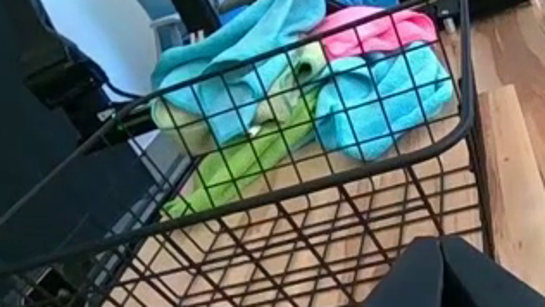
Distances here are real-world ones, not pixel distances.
**Question:** What's the distance between pixel x=256, y=114 and pixel x=300, y=107? Answer in a sentence.
**Answer:** distance from pixel x=256, y=114 to pixel x=300, y=107 is roughly 2 inches

**Question:** how far away is pixel x=183, y=202 from the camera in this shot
Answer in a sentence.
**Answer:** As far as I can tell, pixel x=183, y=202 is 21 inches from the camera.

**Question:** I'd like the distance from the camera to pixel x=485, y=242. Answer in a sentence.
**Answer:** The z-distance from the camera to pixel x=485, y=242 is 12 inches.

